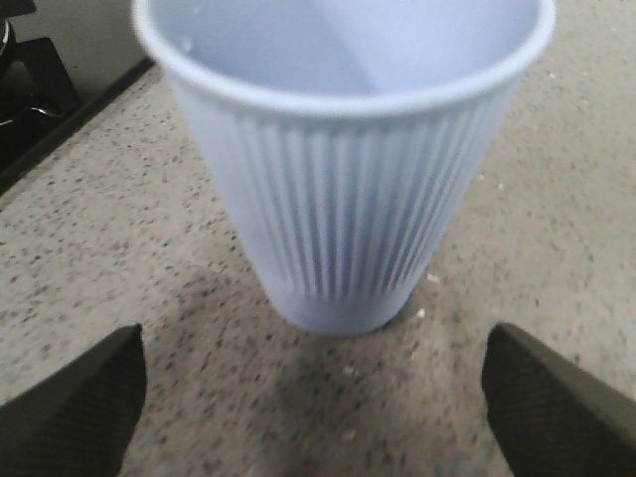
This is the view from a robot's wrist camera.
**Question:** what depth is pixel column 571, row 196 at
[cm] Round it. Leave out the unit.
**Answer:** 21

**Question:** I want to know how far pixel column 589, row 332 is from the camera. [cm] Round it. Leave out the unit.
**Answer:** 17

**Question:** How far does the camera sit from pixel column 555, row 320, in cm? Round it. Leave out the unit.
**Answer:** 17

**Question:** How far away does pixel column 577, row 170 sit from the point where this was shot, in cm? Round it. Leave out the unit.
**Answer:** 22

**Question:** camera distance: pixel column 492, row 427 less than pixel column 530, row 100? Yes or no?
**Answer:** yes

